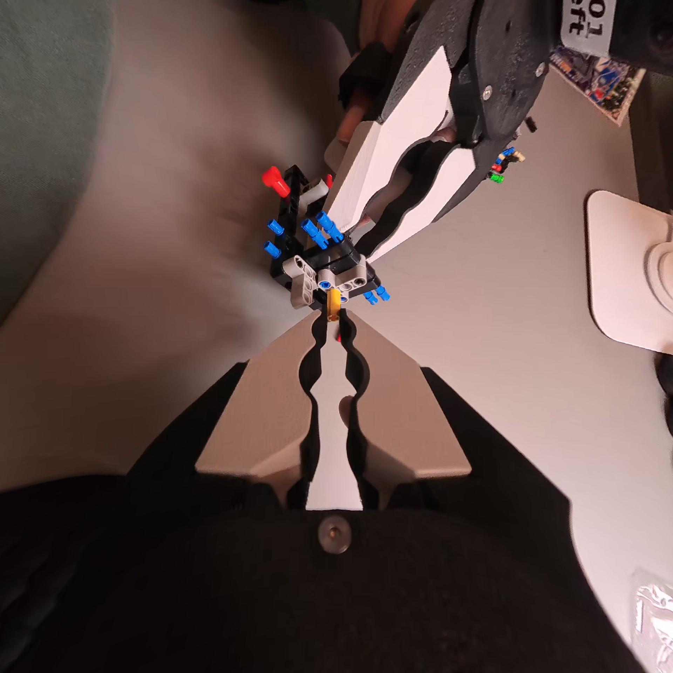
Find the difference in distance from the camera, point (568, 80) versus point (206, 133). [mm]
approximately 118 millimetres
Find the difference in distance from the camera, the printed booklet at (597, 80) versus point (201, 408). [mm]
approximately 272 millimetres
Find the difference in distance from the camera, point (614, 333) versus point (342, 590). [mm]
approximately 228 millimetres
